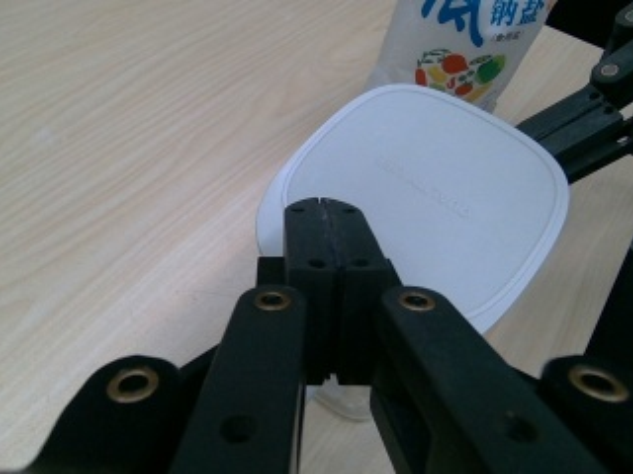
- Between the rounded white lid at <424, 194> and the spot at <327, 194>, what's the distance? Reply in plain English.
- A straight line from the rounded white lid at <424, 194> to the spot at <327, 194> would be 27 mm long.
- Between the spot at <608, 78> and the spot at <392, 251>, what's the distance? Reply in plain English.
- A straight line from the spot at <608, 78> to the spot at <392, 251> would be 100 mm long.
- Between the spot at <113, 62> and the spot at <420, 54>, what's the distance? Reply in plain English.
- A straight line from the spot at <113, 62> to the spot at <420, 54> would be 240 mm long.
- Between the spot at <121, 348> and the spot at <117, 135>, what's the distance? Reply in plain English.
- A straight line from the spot at <121, 348> to the spot at <117, 135> would be 156 mm long.
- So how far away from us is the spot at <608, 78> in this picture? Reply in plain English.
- The estimated depth of the spot at <608, 78> from the camera is 144 mm.
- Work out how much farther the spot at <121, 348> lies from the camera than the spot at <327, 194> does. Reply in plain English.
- The offset in depth of the spot at <121, 348> relative to the spot at <327, 194> is 88 mm.
